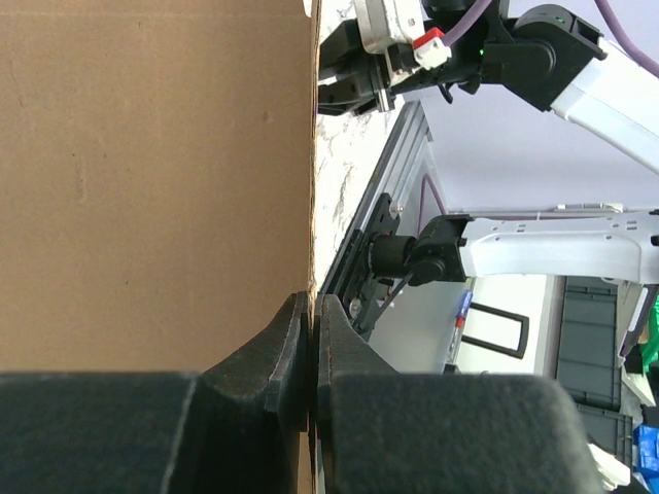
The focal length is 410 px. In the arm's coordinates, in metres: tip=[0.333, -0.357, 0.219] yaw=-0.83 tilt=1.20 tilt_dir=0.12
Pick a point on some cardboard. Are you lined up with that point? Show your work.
Cardboard: pixel (157, 122)
Going straight down, the gripper lands at: (264, 298)
Offset right in the picture ≈ -0.024 m
Offset up in the picture ≈ 0.072 m
Picture right, in the arm's axes = (cos(yaw), sin(yaw)) = (cos(-0.83), sin(-0.83)) = (0.675, -0.738)
Picture up, in the arm's axes = (-sin(yaw), cos(yaw)) = (0.738, 0.675)
Move = offset right × picture right + offset up × picture up = -0.024 × (0.675, -0.738) + 0.072 × (0.738, 0.675) = (0.037, 0.066) m
New position = tip + move = (0.333, -0.357) + (0.037, 0.066) = (0.370, -0.291) m
Length of the move = √(0.037² + 0.066²) = 0.076 m
Lined up (within 0.02 m)? 0.076 ≥ 0.02, so no
